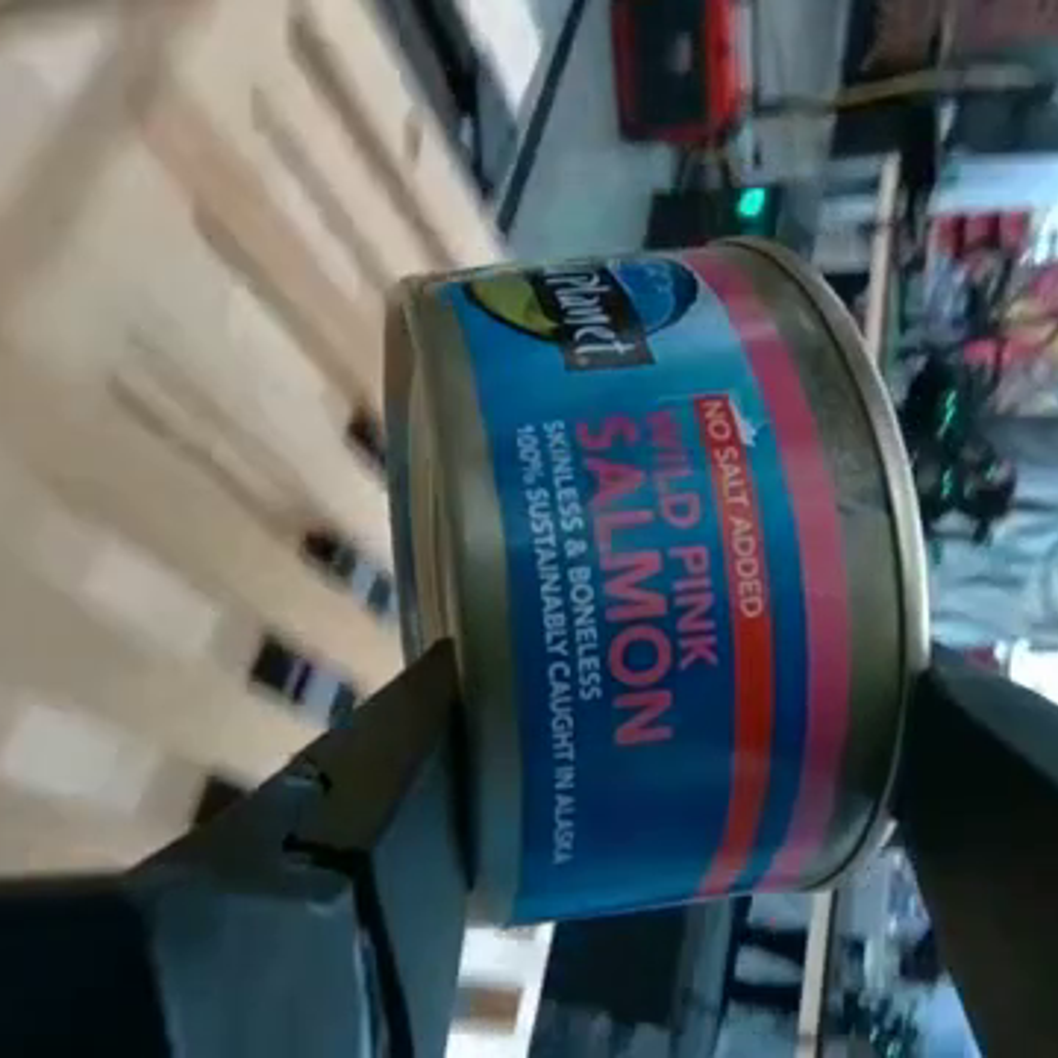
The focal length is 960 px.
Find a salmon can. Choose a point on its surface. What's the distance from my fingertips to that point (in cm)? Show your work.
Where the fingertips would meet: pixel (671, 690), depth ≈ 10.9 cm
Salmon can: pixel (659, 559), depth ≈ 8.8 cm
Forward = object depth - fingertip depth = 8.8 - 10.9 = -2.1 cm
Right of the fingertips ≈ -0.3 cm
Down from the fingertips ≈ -1.6 cm
Distance = √(forward² + right² + down²) = √((-2.1)² + (-0.3)² + (-1.6)²) = 2.7 cm
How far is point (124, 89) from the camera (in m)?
0.158
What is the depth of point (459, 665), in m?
0.089
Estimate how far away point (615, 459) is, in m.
0.090
